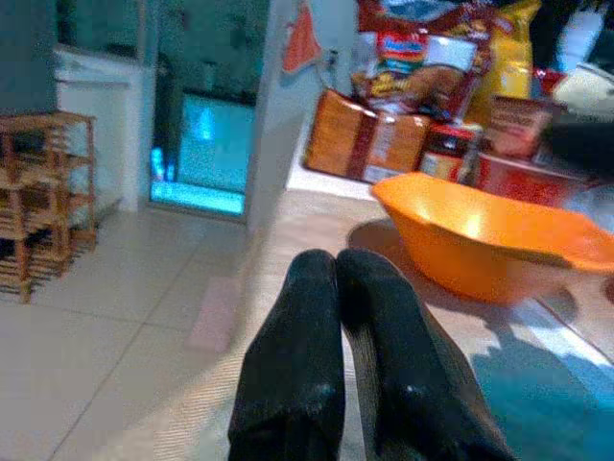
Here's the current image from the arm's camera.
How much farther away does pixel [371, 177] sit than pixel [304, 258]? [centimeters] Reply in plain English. Just about 51.1cm.
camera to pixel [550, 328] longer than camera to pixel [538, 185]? no
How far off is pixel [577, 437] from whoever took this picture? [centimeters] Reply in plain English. Looks like 19.6cm.
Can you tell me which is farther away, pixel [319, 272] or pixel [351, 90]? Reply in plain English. It would be pixel [351, 90].
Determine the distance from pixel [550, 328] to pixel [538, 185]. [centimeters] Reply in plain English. About 27.6cm apart.
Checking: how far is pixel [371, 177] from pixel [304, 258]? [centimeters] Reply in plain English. 52.8cm
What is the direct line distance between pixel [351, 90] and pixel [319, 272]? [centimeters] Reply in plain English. They're about 54.8cm apart.
